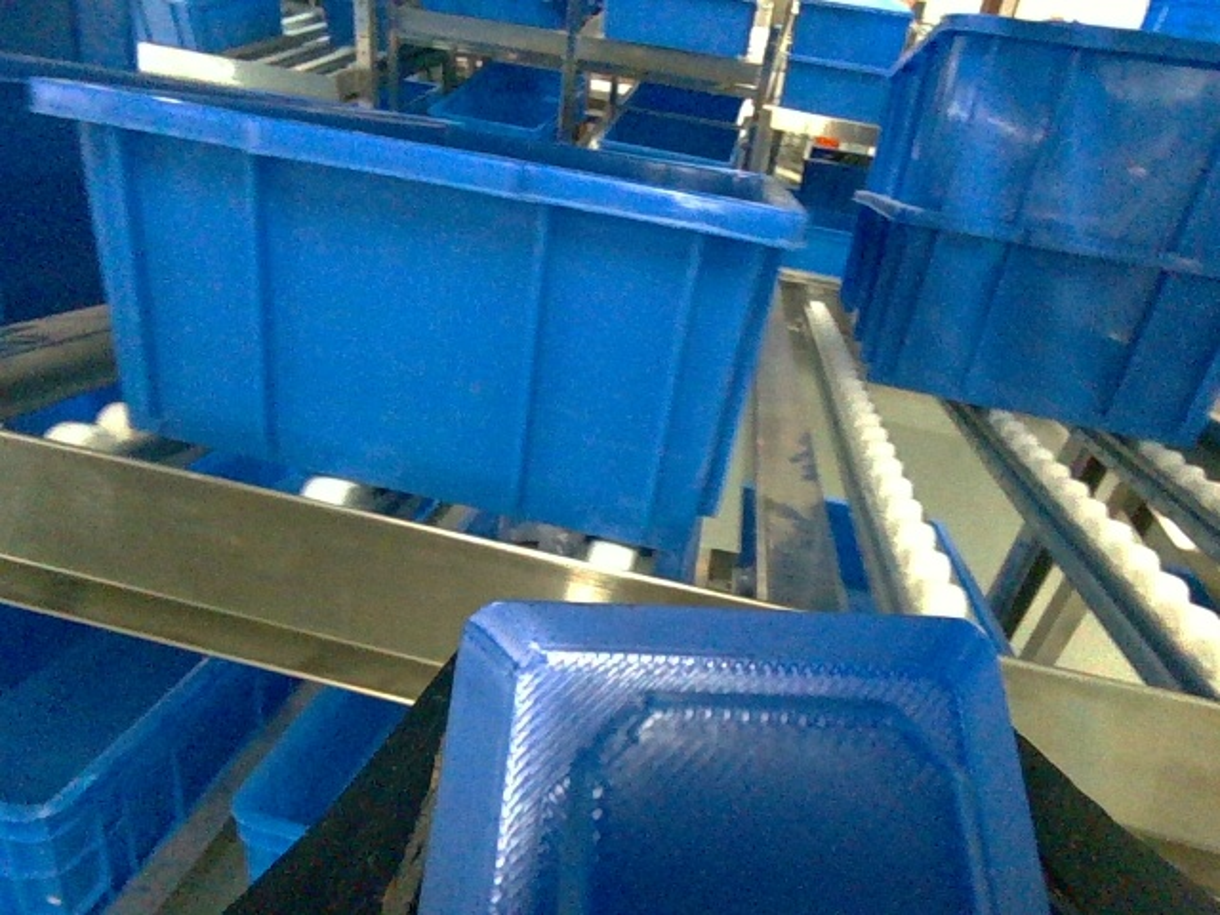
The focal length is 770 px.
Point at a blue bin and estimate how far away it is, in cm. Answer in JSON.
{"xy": [290, 338], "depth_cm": 36.8}
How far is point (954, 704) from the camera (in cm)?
6.5
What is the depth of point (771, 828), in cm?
6.1
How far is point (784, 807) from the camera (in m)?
0.062
